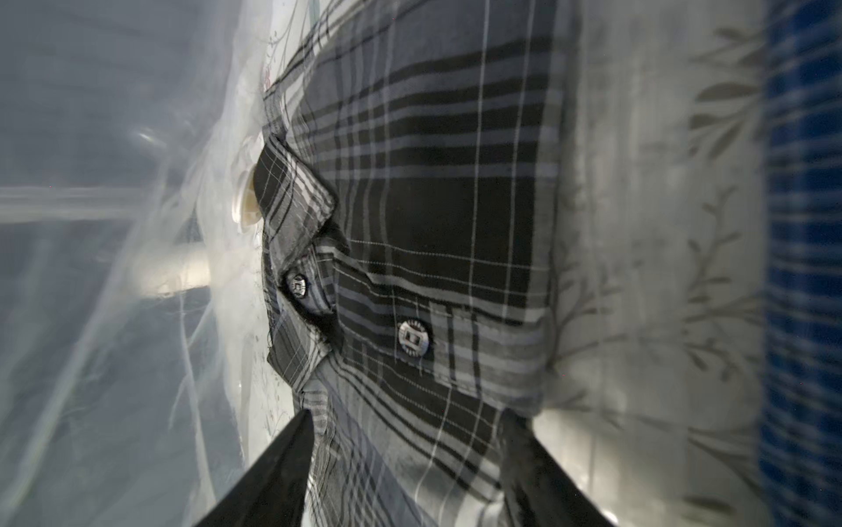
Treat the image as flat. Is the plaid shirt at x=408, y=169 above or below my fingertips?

above

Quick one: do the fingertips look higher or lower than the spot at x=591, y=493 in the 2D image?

higher

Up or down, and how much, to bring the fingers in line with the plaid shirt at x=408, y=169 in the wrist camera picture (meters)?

0.067 up

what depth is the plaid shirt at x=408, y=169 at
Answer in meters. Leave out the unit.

0.110

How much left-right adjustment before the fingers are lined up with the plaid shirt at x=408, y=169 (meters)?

0.002 left

